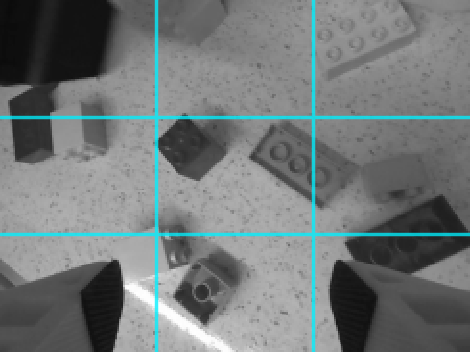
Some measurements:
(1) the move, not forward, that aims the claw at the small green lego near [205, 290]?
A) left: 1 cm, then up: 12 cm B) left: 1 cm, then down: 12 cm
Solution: B
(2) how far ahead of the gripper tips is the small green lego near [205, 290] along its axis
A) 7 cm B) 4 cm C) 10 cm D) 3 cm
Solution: C
